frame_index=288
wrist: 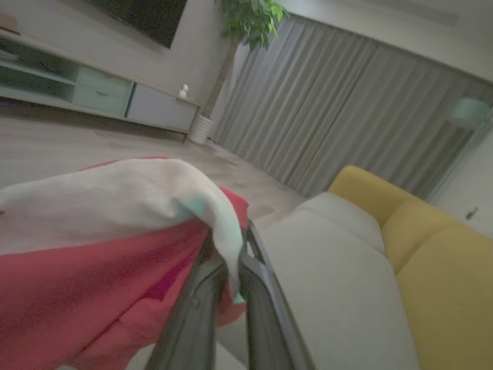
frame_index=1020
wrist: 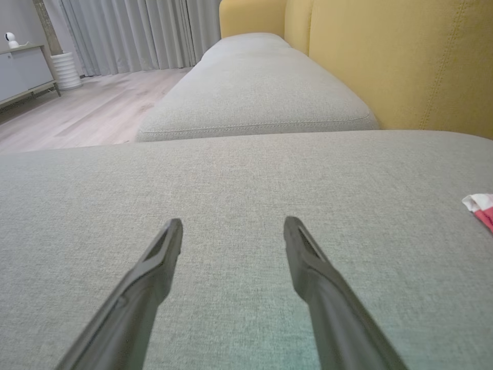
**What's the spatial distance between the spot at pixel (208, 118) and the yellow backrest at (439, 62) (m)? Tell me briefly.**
roughly 0.43 m

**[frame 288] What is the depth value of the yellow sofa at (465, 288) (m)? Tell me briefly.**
That's 0.73 m.

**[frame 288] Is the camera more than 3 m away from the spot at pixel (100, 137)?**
Nope.

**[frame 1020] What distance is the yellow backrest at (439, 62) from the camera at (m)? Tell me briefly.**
0.46 m or so.

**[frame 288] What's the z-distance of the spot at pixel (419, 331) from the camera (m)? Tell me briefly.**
0.77 m, roughly.

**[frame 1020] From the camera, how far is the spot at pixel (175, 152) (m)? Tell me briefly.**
The spot at pixel (175, 152) sits about 0.33 m away.

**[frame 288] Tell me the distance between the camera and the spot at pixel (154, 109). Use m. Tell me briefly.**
The depth is 2.46 m.

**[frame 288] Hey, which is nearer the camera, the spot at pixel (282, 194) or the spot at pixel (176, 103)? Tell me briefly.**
The nearer one is the spot at pixel (176, 103).

